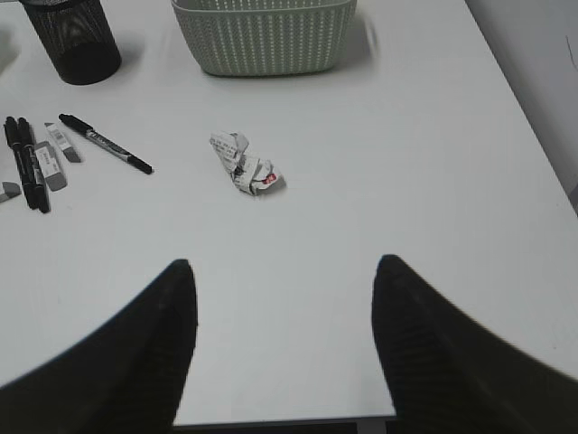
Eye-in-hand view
Prompt: To get my fingers lined up with the paper @ [251, 174], which way and how far do I move sideways?
A: left: 1.1 in B: right: 1.1 in
Response: A

Prompt: Does the TCP fall short of the paper @ [251, 174] after 9 in along its heading?
A: No B: Yes
Response: B

